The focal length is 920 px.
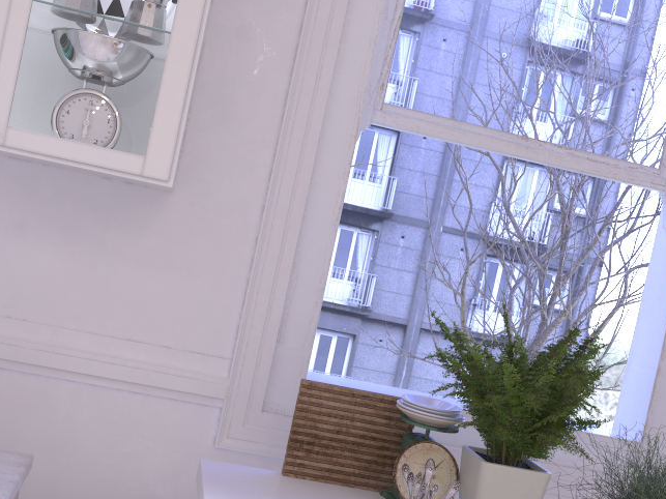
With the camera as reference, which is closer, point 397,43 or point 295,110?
point 295,110

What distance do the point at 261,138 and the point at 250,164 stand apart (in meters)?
0.08

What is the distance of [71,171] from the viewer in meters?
2.38

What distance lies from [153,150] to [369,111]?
2.67ft

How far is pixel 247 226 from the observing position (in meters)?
2.46

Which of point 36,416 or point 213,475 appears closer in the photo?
point 213,475

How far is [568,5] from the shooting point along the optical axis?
9.01 feet

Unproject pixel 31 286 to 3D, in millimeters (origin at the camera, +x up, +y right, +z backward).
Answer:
(-96, -785, -2374)

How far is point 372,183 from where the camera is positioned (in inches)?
233

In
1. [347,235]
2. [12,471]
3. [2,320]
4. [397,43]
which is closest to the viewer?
[12,471]

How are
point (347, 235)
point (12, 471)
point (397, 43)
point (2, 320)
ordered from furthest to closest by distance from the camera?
point (347, 235) > point (397, 43) > point (2, 320) > point (12, 471)

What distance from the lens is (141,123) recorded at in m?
2.02

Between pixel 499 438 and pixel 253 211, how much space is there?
35.5 inches

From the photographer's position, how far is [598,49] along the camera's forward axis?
2.77 m

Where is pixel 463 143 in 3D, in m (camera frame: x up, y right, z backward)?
(0.31, 0.38, -2.69)

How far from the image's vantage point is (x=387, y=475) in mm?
2226

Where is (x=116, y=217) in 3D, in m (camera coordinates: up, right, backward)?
(0.08, -0.57, -2.40)

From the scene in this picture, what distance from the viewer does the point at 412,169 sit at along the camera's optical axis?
5.97 m

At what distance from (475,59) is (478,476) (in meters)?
1.27

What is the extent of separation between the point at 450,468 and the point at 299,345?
0.61m

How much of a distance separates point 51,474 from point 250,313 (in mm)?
676

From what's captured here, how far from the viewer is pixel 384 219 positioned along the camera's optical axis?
5.95m

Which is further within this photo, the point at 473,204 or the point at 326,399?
the point at 473,204
